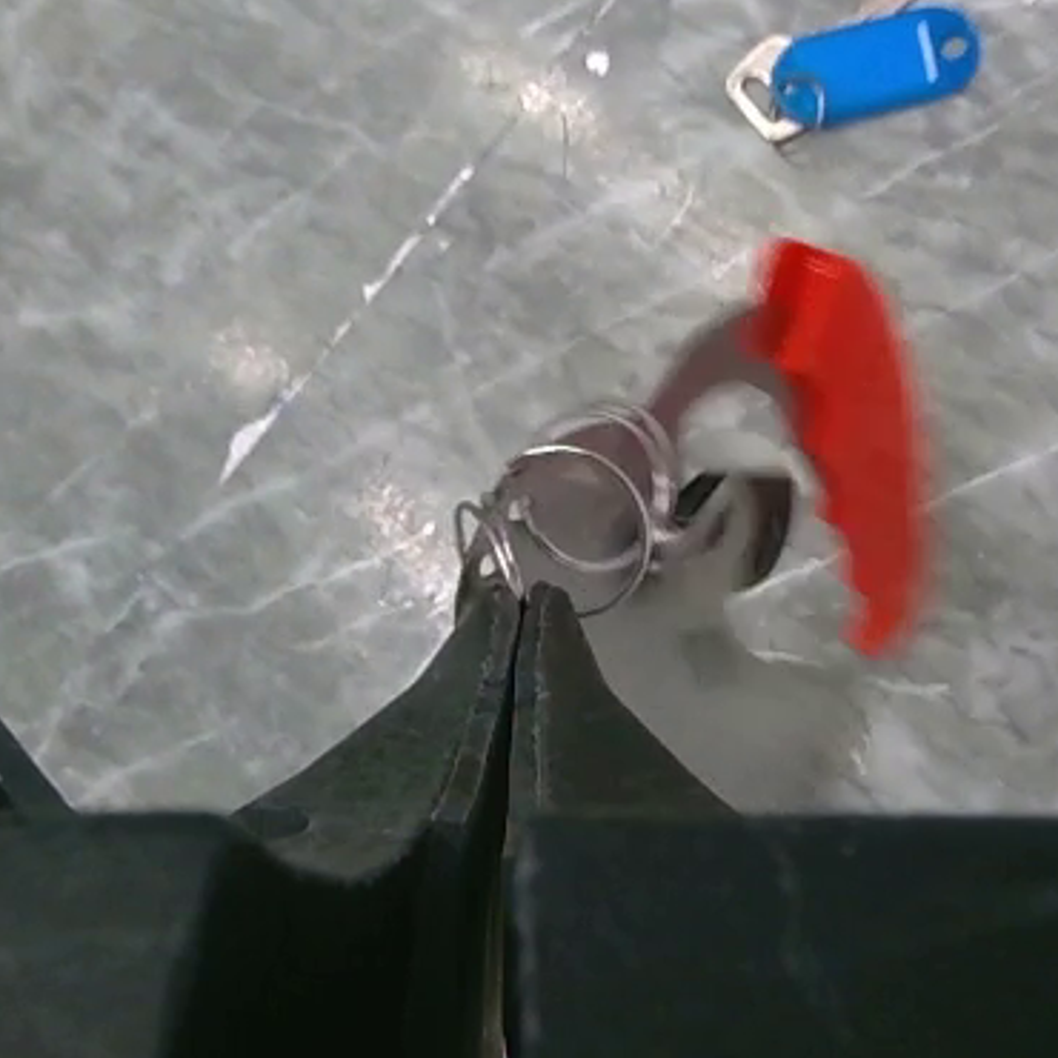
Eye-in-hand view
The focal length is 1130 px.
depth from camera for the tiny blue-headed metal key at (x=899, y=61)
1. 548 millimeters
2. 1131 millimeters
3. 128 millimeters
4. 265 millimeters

4

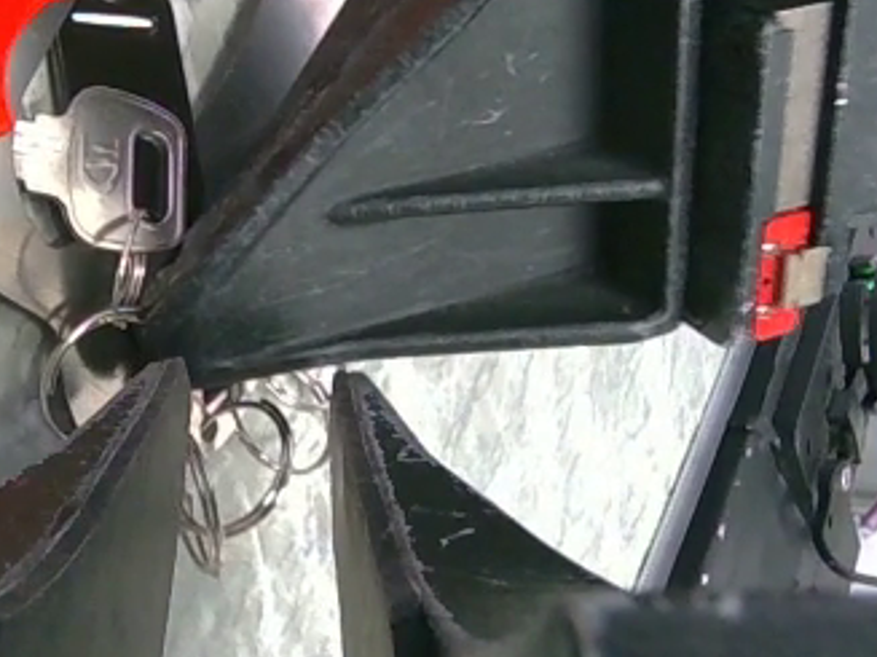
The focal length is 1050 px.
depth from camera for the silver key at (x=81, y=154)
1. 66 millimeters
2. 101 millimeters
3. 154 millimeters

3

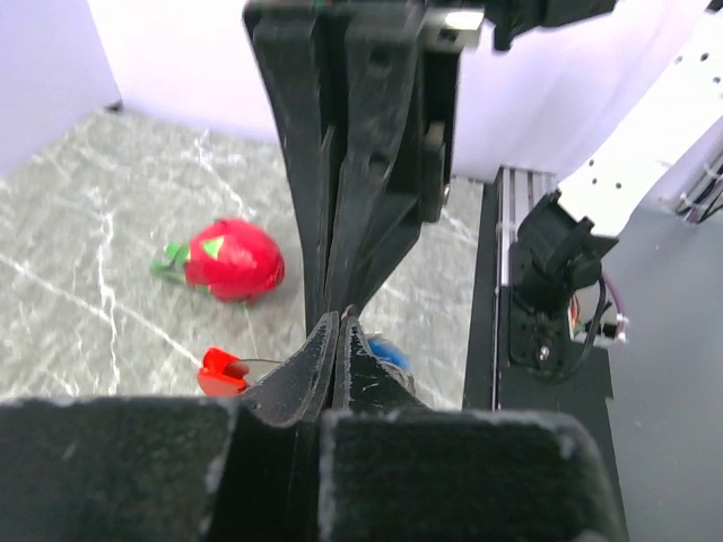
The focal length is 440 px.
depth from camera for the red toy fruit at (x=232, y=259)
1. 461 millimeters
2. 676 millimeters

1

